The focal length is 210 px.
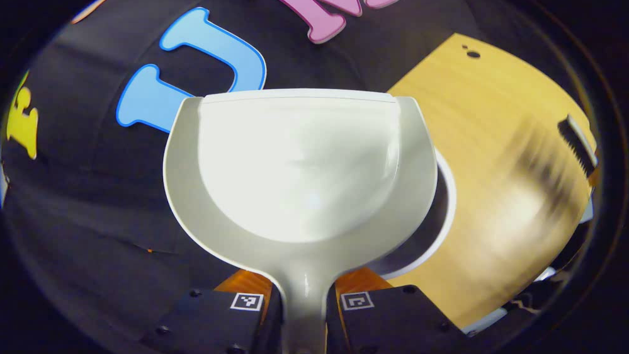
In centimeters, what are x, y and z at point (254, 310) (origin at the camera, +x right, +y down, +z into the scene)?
(-2.3, 6.3, 6.3)

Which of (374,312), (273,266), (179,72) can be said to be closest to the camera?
(374,312)

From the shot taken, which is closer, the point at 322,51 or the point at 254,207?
the point at 254,207

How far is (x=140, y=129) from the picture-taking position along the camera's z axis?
209 mm

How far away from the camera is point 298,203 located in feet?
0.48

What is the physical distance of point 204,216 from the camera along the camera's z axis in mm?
124

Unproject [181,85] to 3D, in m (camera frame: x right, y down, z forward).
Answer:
(-0.175, -0.139, 0.198)

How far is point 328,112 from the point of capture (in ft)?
0.48

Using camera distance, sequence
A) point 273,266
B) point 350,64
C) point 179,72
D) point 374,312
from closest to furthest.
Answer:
1. point 374,312
2. point 273,266
3. point 179,72
4. point 350,64

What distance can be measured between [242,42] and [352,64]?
0.18 metres

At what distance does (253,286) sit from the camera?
0.09 meters

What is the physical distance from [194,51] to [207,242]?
25.1 centimetres

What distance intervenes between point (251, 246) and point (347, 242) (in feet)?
0.22

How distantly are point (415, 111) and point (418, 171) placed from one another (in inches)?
2.22

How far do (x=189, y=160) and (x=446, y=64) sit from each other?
50.7 cm

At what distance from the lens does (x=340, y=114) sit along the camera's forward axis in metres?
0.15

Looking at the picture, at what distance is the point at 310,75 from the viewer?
0.877ft

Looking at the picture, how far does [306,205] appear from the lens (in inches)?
5.76

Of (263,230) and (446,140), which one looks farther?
(446,140)

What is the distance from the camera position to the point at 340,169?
15.0 centimetres

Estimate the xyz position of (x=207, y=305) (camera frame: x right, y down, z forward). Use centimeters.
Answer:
(-4.4, 6.3, 6.0)

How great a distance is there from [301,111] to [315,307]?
15.0 centimetres

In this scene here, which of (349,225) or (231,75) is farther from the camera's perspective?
(231,75)
